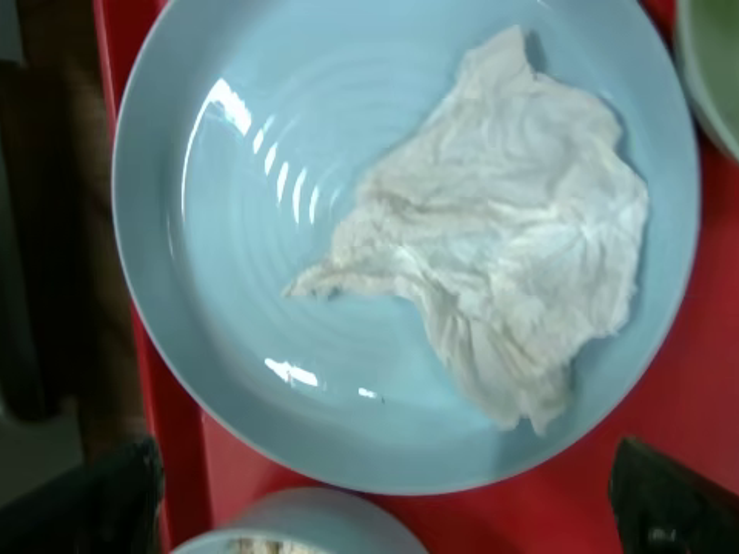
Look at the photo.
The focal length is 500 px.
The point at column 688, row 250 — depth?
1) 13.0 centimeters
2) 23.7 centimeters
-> 1) 13.0 centimeters
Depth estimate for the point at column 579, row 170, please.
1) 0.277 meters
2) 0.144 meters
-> 2) 0.144 meters
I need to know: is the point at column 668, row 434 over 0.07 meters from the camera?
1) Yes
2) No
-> 1) Yes
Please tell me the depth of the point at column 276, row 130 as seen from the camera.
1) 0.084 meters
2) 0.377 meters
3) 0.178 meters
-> 3) 0.178 meters
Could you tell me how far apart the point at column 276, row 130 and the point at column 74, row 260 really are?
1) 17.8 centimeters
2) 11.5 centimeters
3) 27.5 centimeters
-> 2) 11.5 centimeters
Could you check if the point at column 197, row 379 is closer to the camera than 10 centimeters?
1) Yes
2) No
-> 2) No
